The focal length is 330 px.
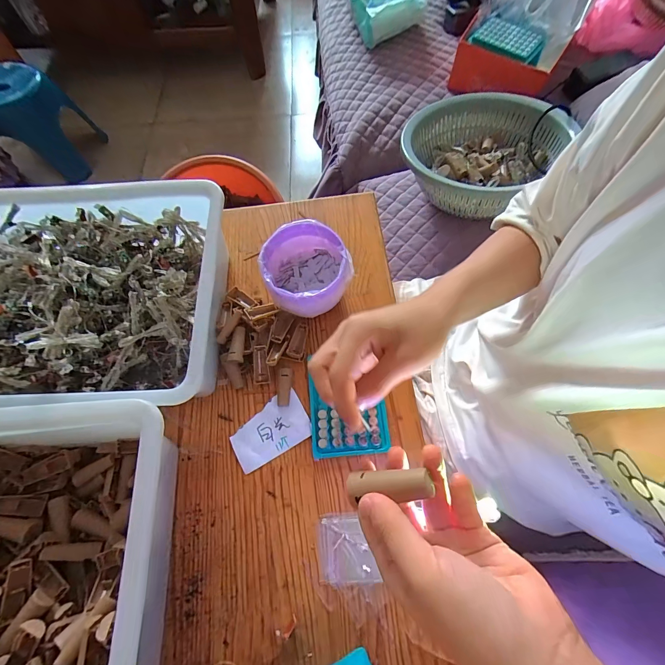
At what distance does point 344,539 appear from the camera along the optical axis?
1.216ft

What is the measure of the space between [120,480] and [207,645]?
0.638 ft

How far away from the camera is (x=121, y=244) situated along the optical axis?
1.407 feet

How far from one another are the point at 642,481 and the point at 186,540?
425 millimetres

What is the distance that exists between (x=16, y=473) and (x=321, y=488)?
1.090 feet

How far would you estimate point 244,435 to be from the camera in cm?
42.2

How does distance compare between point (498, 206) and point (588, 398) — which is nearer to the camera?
point (588, 398)

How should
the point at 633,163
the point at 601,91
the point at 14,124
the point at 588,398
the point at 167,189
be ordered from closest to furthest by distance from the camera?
the point at 633,163 → the point at 588,398 → the point at 167,189 → the point at 601,91 → the point at 14,124

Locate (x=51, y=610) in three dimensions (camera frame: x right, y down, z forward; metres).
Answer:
(-0.257, 0.254, 0.303)

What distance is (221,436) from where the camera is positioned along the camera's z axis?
16.71 inches

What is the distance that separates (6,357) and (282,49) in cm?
177.9

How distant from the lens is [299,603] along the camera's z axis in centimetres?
35.6

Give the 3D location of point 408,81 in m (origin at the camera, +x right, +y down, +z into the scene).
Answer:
(0.169, -0.558, 0.740)

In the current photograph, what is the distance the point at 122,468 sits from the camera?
1.213 ft

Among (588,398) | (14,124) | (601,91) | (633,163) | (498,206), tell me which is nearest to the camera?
(633,163)

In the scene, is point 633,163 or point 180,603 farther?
point 180,603

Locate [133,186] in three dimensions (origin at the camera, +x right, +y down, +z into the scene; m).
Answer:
(-0.253, -0.184, 0.421)

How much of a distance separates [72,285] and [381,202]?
1.784ft

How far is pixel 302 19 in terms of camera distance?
143.7 centimetres

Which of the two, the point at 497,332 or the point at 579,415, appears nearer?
the point at 579,415

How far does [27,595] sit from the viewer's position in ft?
1.009

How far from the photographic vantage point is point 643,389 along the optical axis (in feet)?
0.705

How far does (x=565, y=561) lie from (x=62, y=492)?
24.32 inches
